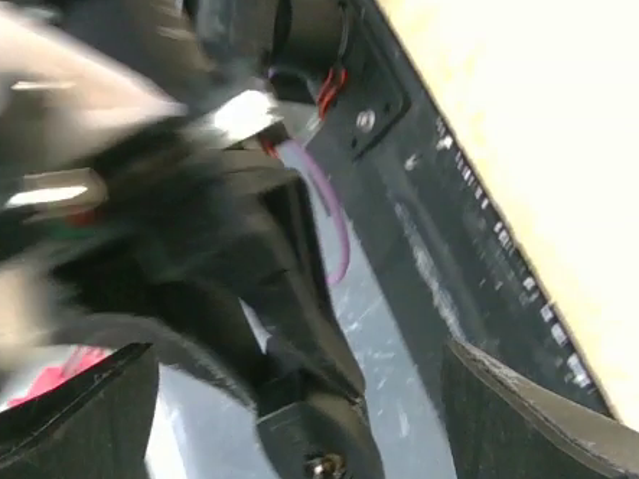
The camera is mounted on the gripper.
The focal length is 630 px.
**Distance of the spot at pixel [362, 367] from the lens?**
49 cm

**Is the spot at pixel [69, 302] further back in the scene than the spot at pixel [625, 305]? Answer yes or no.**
No

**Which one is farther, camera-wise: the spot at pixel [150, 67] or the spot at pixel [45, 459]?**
The spot at pixel [150, 67]

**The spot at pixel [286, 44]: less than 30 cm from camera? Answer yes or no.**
No

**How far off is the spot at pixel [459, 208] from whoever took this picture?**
42 cm

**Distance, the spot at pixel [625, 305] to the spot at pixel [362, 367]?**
21 cm

